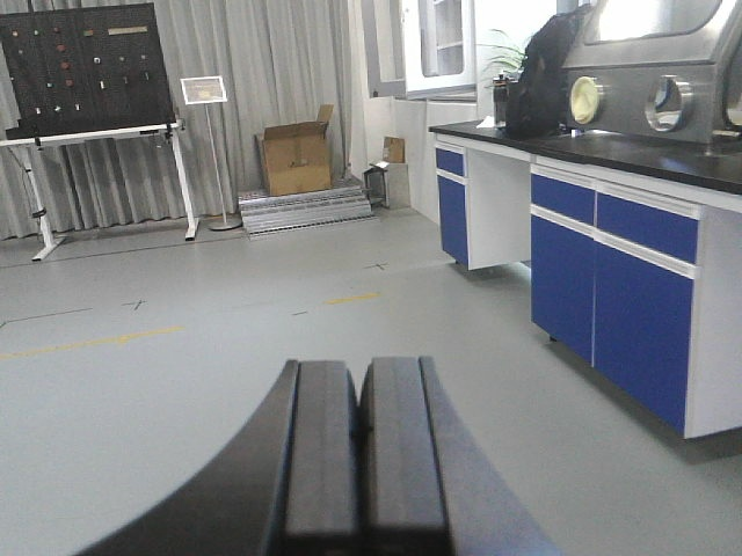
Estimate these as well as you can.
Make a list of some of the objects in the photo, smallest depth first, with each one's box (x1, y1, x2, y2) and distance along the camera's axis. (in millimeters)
- blue and white cabinet: [531, 161, 742, 437]; 1520 mm
- black backpack: [505, 5, 591, 138]; 2047 mm
- blue and white cabinet: [435, 136, 531, 270]; 2660 mm
- green plant: [481, 29, 525, 75]; 2922 mm
- black pegboard: [0, 3, 175, 139]; 3780 mm
- metal platform: [239, 184, 377, 236]; 4174 mm
- cardboard box: [259, 104, 333, 196]; 4323 mm
- cardboard box: [383, 137, 406, 163]; 4478 mm

